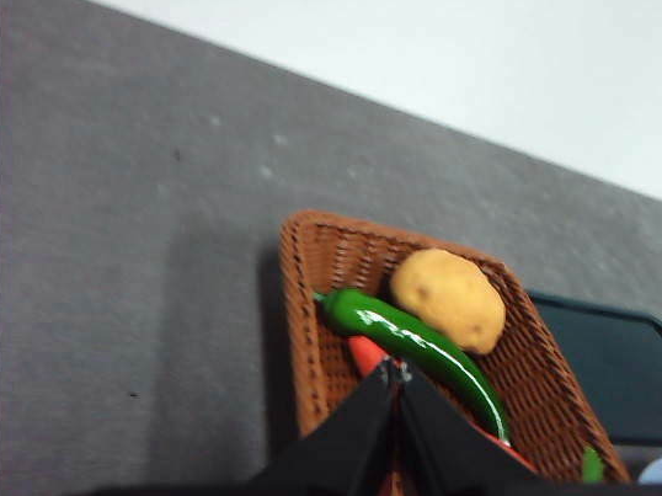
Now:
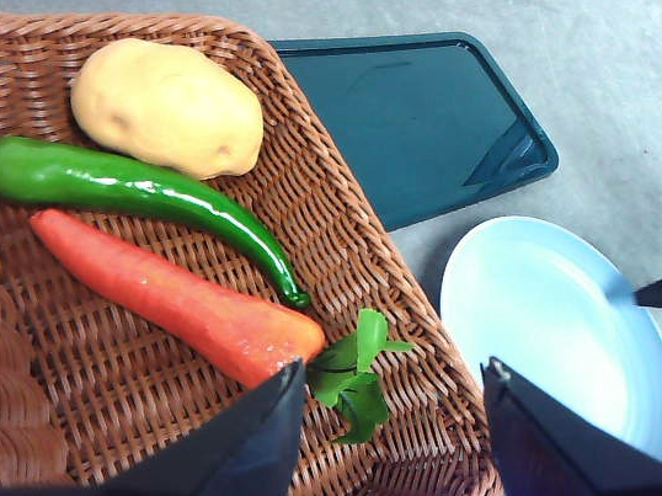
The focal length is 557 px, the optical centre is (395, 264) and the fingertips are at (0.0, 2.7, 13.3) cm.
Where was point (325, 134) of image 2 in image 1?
[550, 336]
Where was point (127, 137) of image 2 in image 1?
[422, 303]
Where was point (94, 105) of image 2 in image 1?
[409, 279]
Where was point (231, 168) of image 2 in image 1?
[477, 345]
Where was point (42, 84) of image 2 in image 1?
[371, 266]
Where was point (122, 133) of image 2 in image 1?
[420, 300]
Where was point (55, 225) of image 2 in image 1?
[365, 345]
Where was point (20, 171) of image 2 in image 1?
[348, 307]
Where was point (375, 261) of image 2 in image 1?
[585, 438]
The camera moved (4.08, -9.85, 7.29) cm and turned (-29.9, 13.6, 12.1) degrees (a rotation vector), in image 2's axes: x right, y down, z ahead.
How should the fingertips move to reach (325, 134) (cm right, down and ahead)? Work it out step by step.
Same point in image 1: (550, 336)
Lens distortion: small
Without the rotation = (550, 336) rotated by (29.9, -13.6, -12.1) degrees = (399, 14)
Shift in y = 14 − 134 = -120 px
Pixels from centre = 14 − 264 = -250 px
Depth = (focal length × move down − pixels from centre × move ahead) ÷ shift = (557 × (-9.85) − (-250) × 7.29) ÷ (-120) = (-5486.45 − (-1822.5)) ÷ (-120) = -3663.95 ÷ (-120) = 30.5 cm
Right of the camera = (x − centre x) × depth ÷ focal length = (325 − 395) × 30.5 ÷ 557 = -3.8 cm
Down from the camera = (y − centre y) × depth ÷ focal length = (134 − 264) × 30.5 ÷ 557 = -7.1 cm
From the fingertips = (right, down, depth) − fingertips = (-3.8, -7.1, 30.5) − (0.0, 2.7, 13.3) = (-3.8, -9.8, 17.2) cm
Between the fingers? no
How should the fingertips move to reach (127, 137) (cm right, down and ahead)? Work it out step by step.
Same point in image 1: (422, 303)
Lens distortion: small
Without the rotation = (422, 303) rotated by (29.9, -13.6, -12.1) degrees = (256, 0)
Shift in y = 0 − 137 = -137 px
Pixels from centre = 0 − 264 = -264 px
Depth = (focal length × move down − pixels from centre × move ahead) ÷ shift = (557 × (-9.85) − (-264) × 7.29) ÷ (-137) = (-5486.45 − (-1924.56)) ÷ (-137) = -3561.89 ÷ (-137) = 26.0 cm
Right of the camera = (x − centre x) × depth ÷ focal length = (127 − 395) × 26.0 ÷ 557 = -12.5 cm
Down from the camera = (y − centre y) × depth ÷ focal length = (137 − 264) × 26.0 ÷ 557 = -5.9 cm
From the fingertips = (right, down, depth) − fingertips = (-12.5, -5.9, 26.0) − (0.0, 2.7, 13.3) = (-12.5, -8.6, 12.7) cm
Between the fingers? no
